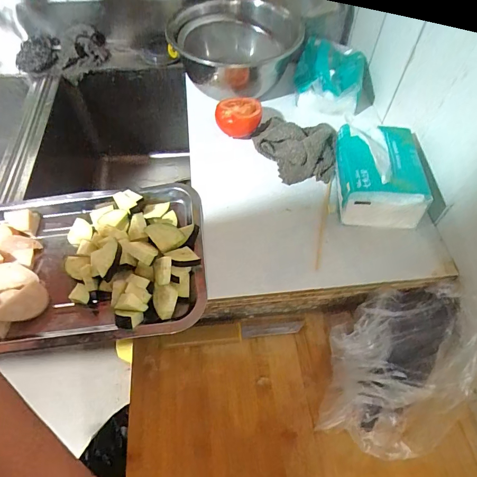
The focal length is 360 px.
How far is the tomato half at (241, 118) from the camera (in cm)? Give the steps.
Opposite edges: (214, 118), (261, 118)
Real size ≈ 7.0 cm
Size in pixels = 261 - 214 = 47 px
Depth = focal length · real size / size in pixels = 360 · 7.0 / 47 = 53.6 cm
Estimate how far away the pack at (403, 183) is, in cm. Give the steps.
Opposite edges: (383, 125), (383, 228)
Real size ≈ 12.6 cm
Size in pixels = 228 - 125 = 103 px
Depth = focal length · real size / size in pixels = 360 · 12.6 / 103 = 44.0 cm
